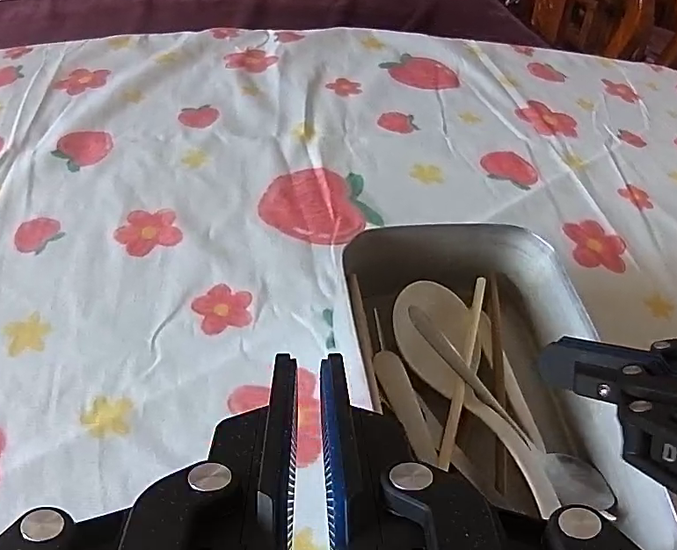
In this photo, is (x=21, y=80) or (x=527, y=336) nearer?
(x=527, y=336)

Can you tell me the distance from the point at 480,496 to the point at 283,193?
1.041 ft

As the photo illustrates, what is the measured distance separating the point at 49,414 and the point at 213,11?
32.81 inches

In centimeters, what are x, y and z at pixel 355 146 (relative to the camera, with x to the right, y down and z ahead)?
(1.4, -10.3, 42.5)

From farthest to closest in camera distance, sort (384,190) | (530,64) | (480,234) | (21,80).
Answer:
(530,64)
(21,80)
(384,190)
(480,234)

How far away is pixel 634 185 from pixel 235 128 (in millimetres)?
359

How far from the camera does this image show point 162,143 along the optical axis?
40.4 centimetres

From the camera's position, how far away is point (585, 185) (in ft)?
1.396

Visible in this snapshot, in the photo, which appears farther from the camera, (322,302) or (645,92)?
(645,92)

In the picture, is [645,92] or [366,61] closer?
[366,61]

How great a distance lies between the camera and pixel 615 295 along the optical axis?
0.343 m

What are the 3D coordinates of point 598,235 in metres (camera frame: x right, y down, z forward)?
(0.201, -0.027, 0.384)

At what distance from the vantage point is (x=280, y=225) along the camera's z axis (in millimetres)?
355

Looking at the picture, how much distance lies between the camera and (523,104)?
51.4cm

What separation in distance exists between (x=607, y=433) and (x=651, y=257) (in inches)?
7.85

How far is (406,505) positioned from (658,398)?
0.116 m

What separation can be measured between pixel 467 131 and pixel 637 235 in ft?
0.575

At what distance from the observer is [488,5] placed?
101.0 cm

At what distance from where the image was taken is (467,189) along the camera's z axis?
15.85 inches

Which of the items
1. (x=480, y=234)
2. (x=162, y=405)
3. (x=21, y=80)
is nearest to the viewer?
(x=162, y=405)

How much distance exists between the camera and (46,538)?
6.4 centimetres

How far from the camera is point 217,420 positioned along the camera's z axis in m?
0.256

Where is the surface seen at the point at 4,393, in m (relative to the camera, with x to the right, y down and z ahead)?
(-0.176, 0.066, 0.244)
